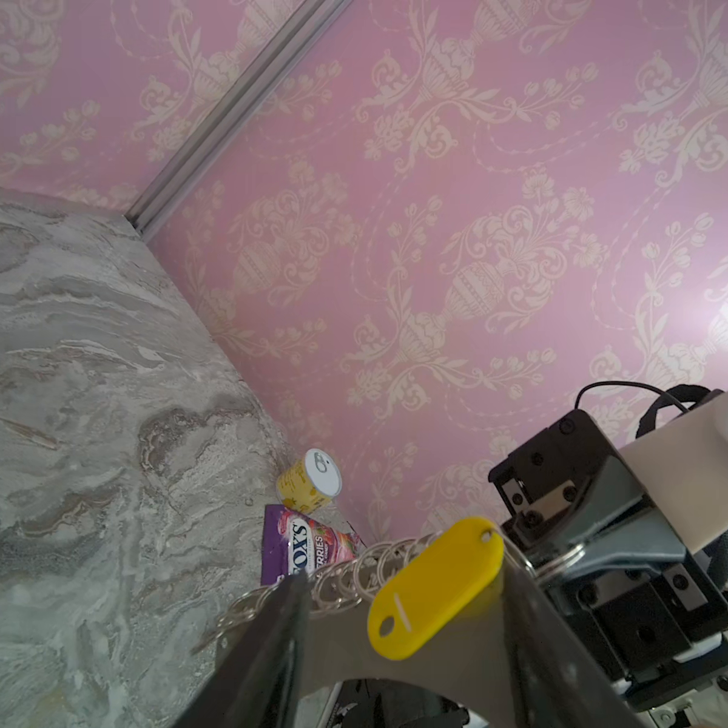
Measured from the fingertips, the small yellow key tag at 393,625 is 22 millimetres away.
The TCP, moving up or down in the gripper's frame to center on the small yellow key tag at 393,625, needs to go 21 millimetres down.
